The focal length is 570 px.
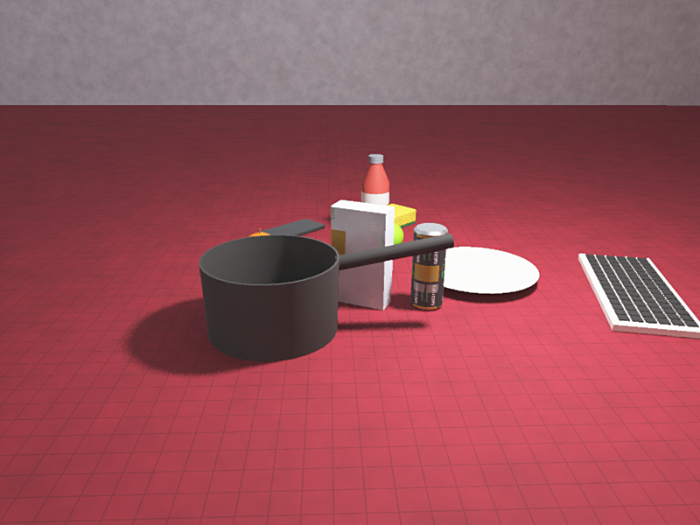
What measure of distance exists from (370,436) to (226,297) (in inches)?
10.42

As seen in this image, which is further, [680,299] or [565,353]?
[680,299]

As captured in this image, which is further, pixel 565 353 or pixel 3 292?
pixel 3 292

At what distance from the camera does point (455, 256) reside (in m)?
1.117

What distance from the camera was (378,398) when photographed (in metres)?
0.700

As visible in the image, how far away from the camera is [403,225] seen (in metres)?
1.320

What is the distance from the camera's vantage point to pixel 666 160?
6.726ft

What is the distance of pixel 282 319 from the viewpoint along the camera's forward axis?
2.478ft

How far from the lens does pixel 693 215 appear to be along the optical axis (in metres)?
1.421

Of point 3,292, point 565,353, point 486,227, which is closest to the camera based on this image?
point 565,353

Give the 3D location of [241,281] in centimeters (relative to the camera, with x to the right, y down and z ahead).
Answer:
(-17.5, 3.0, 91.9)

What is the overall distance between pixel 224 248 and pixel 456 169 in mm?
1193

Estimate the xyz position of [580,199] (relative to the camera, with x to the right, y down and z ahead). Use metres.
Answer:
(0.626, -0.170, 1.552)

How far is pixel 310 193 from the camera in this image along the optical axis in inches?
62.96

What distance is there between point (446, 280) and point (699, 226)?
28.69 inches

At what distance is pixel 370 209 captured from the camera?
0.879 m

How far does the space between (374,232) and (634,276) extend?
1.621 feet

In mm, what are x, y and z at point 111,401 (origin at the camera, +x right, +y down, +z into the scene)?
(-289, 168, 692)

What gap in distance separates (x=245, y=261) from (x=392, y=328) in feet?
0.844

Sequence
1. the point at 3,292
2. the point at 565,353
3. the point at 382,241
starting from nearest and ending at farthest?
1. the point at 565,353
2. the point at 382,241
3. the point at 3,292

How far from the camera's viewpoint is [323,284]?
0.775m

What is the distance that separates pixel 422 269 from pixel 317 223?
47.5 cm
